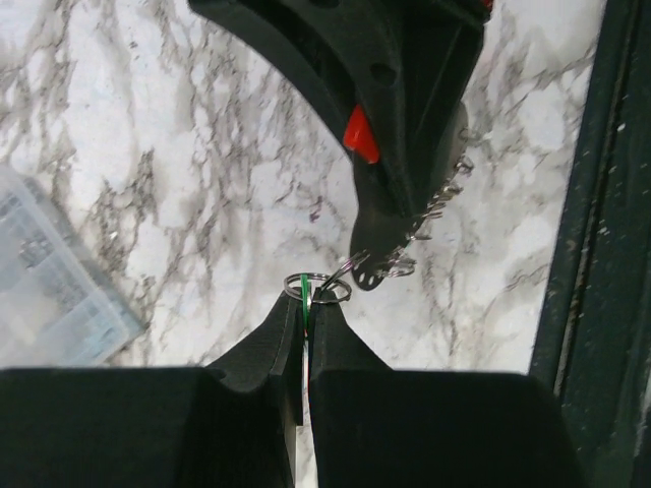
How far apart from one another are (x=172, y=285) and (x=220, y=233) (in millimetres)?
68

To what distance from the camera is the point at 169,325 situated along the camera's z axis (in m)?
0.38

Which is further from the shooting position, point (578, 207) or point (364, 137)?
point (578, 207)

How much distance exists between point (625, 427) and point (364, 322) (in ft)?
0.77

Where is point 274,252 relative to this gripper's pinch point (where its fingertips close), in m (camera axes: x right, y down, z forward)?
(-0.043, -0.015, 0.217)

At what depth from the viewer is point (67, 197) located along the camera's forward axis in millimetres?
390

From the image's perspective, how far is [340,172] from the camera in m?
0.36

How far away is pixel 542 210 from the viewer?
34.1 centimetres

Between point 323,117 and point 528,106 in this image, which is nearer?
point 323,117

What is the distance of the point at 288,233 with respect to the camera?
365 millimetres

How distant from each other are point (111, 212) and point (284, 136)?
0.18 m

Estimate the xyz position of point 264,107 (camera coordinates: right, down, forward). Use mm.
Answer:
(-59, -131, 368)

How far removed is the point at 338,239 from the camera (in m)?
0.36

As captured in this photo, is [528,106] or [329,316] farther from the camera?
[528,106]

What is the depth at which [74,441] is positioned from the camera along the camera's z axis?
3.0 cm

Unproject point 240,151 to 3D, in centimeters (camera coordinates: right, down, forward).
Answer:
(-8.2, -9.0, 37.0)

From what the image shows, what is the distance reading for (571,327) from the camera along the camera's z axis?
34.0 centimetres

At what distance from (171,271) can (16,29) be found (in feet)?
0.96

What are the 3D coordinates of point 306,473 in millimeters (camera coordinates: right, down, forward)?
(-20, 204, 360)

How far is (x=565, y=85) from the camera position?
339 mm

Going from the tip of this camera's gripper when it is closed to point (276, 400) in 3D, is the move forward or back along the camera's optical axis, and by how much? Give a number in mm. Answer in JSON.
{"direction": "back", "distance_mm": 82}

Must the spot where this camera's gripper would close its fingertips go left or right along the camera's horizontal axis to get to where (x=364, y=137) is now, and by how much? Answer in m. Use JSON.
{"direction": "right", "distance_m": 0.020}

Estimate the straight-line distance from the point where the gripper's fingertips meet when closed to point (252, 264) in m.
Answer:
0.23

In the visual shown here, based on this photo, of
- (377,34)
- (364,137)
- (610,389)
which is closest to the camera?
(377,34)

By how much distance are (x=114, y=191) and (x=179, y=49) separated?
151mm

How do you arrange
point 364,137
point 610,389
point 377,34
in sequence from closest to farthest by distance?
point 377,34 < point 364,137 < point 610,389

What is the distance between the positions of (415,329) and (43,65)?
44.5 centimetres
